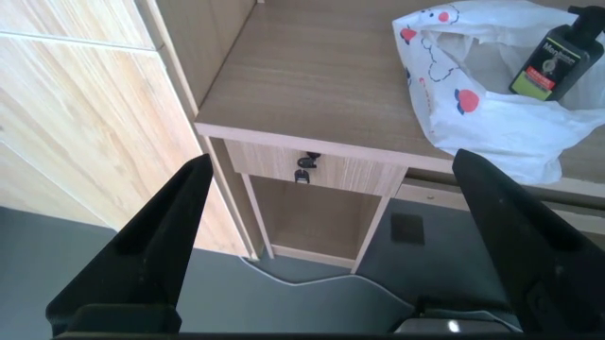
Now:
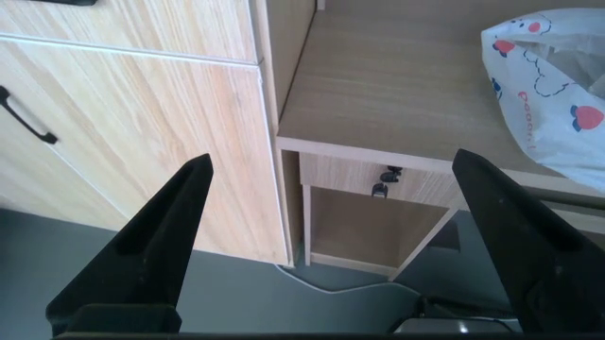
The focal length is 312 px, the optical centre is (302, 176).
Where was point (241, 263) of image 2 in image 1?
[207, 256]
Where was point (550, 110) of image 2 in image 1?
[440, 94]
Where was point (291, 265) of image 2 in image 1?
[255, 258]
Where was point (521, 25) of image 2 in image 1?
[431, 14]
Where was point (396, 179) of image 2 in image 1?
[314, 165]
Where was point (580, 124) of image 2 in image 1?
[463, 107]
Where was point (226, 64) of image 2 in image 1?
[128, 50]
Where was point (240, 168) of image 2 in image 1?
[174, 155]
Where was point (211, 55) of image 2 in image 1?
[112, 41]
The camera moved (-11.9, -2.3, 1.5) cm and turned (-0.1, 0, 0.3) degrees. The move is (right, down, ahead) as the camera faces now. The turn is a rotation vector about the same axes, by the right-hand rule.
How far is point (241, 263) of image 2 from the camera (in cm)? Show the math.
In image 1: (207, 256)
Lens distortion: small
Without the rotation = (207, 256) rotated by (0.1, 0, -0.3) degrees = (207, 256)
Parallax in x = 207 - 241 = -34 px
Pixels from centre = 207 - 302 = -95 px
Depth = (focal length · move right - pixels from centre · move ahead) / parallax = (312 · (-11.9) - (-95) · 1.5) / (-34) = (-3712.8 - (-142.5)) / (-34) = -3570.3 / (-34) = 105.0 cm
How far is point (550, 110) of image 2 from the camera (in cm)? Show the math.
In image 1: (440, 94)
Lens distortion: small
Without the rotation = (440, 94) rotated by (0.1, 0, -0.3) degrees = (440, 93)
Parallax in x = 440 - 550 = -110 px
Pixels from centre = 440 - 302 = 138 px
Depth = (focal length · move right - pixels from centre · move ahead) / parallax = (312 · (-11.9) - 138 · 1.5) / (-110) = (-3712.8 - 207) / (-110) = -3919.8 / (-110) = 35.6 cm
